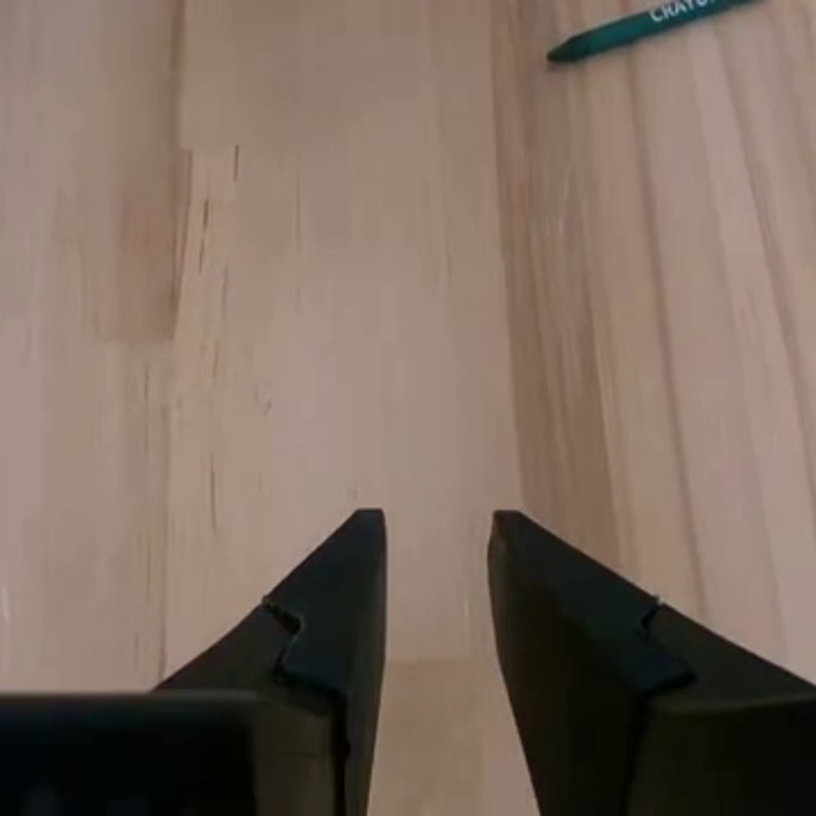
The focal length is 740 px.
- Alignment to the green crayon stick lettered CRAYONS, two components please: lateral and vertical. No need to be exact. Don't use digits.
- Right by eight centimetres, up by nine centimetres
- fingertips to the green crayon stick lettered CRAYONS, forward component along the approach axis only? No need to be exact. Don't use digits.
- Twenty centimetres
